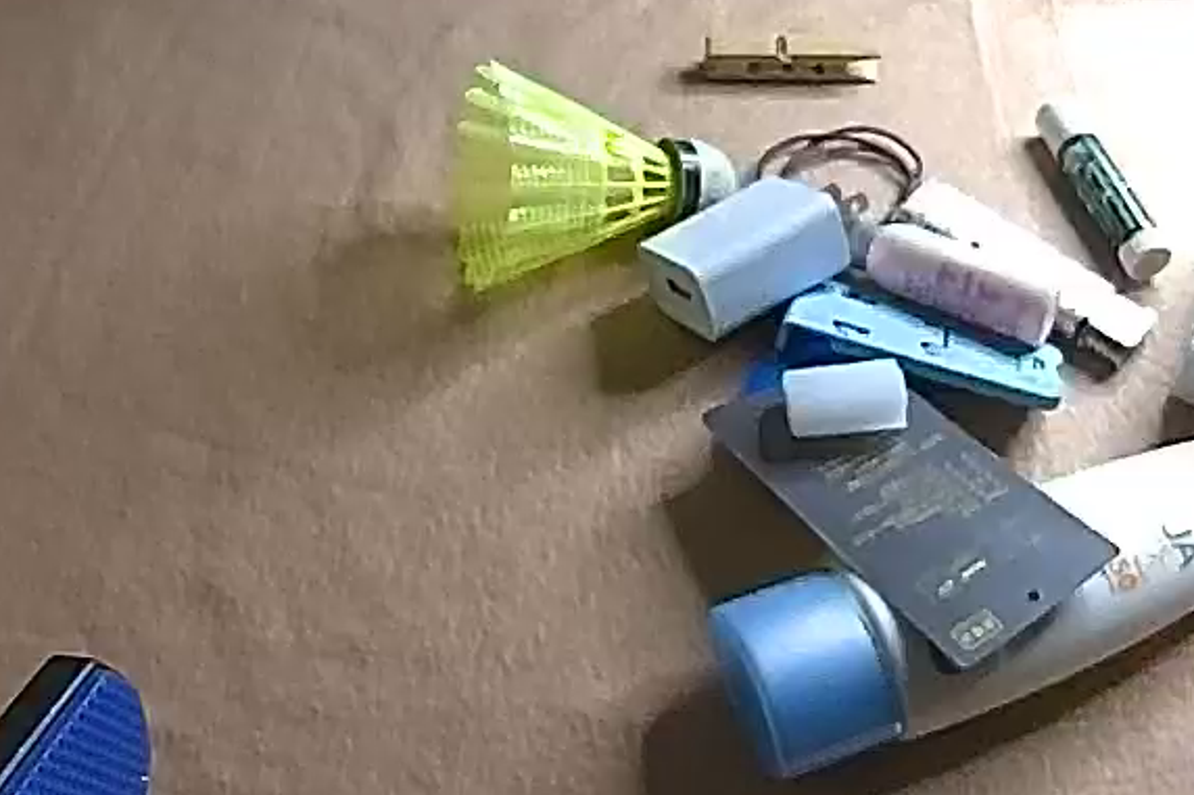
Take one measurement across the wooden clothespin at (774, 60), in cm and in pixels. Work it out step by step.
Actual size: about 6.2 cm
Endpoints: (698, 60), (879, 60)
Size in the image = 879 - 698 = 181 px
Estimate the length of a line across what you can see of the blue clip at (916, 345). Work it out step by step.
Actual size: about 8.3 cm
Endpoints: (774, 319), (1068, 373)
Size in the image = sqrt((1068 - 774)^2 + (373 - 319)^2) = 299 px
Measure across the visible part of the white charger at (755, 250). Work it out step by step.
Actual size: about 5.6 cm
Endpoints: (657, 306), (835, 205)
Size in the image = sqrt((835 - 657)^2 + (306 - 205)^2) = 205 px
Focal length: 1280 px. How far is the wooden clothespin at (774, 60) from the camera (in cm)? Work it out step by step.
Distance from the camera = focal length * actual size / size in the image = 1280 * 6.2 / 181 = 43.8 cm
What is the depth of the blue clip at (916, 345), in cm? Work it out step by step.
Distance from the camera = focal length * actual size / size in the image = 1280 * 8.3 / 299 = 35.5 cm
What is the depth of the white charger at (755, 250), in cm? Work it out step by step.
Distance from the camera = focal length * actual size / size in the image = 1280 * 5.6 / 205 = 35.0 cm
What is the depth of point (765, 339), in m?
0.358
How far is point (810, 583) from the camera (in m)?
0.285
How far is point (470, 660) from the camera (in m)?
0.291
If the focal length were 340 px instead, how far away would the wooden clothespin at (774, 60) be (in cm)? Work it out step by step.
Distance from the camera = focal length * actual size / size in the image = 340 * 6.2 / 181 = 11.6 cm
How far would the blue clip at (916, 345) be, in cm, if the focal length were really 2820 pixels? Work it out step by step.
Distance from the camera = focal length * actual size / size in the image = 2820 * 8.3 / 299 = 78.3 cm
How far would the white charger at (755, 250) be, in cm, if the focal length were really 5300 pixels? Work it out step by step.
Distance from the camera = focal length * actual size / size in the image = 5300 * 5.6 / 205 = 144.8 cm
